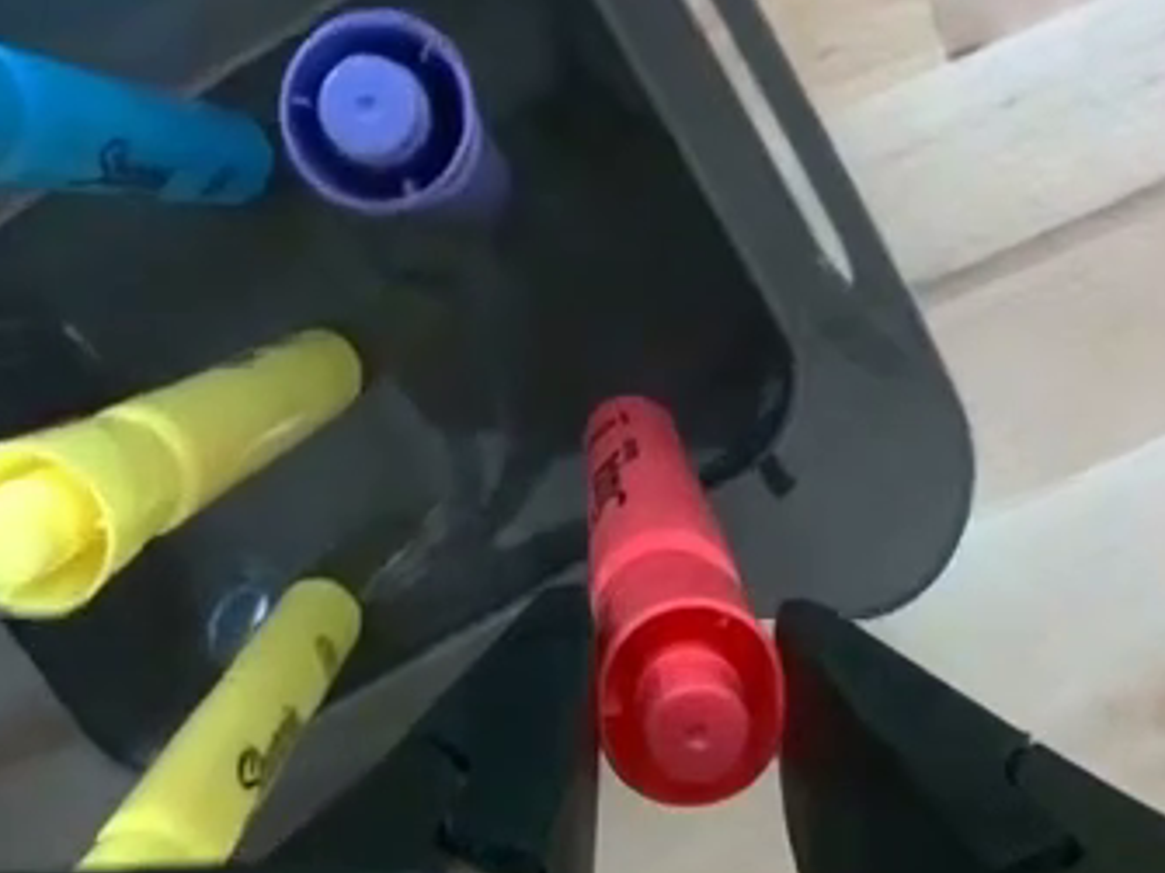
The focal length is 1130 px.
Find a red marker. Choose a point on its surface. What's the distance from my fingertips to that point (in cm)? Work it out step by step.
Where the fingertips would meet: pixel (702, 646), depth ≈ 11.0 cm
Red marker: pixel (662, 610), depth ≈ 10.1 cm
Forward = object depth - fingertip depth = 10.1 - 11.0 = -0.9 cm
Right of the fingertips ≈ -0.4 cm
Down from the fingertips ≈ -0.5 cm
Distance = sqrt(forward^2 + right^2 + down^2) = sqrt((-0.9)^2 + (-0.4)^2 + (-0.5)^2) = 1.1 cm
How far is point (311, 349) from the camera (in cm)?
20.8
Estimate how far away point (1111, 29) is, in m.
0.219
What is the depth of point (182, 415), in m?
0.145
